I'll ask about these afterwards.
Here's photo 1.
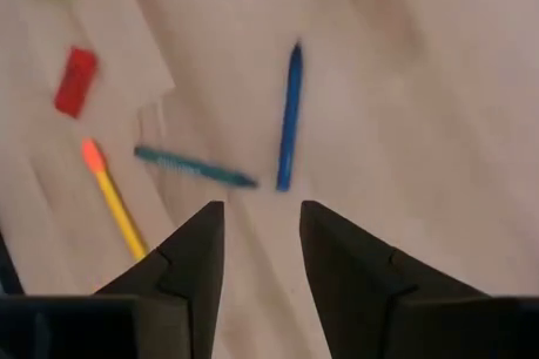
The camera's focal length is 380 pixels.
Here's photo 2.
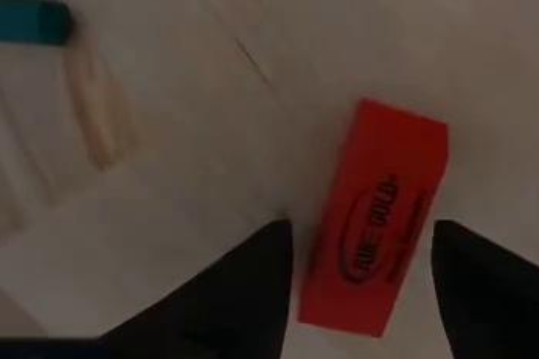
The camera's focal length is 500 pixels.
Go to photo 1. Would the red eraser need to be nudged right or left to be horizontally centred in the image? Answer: Right.
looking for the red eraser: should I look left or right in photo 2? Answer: Right.
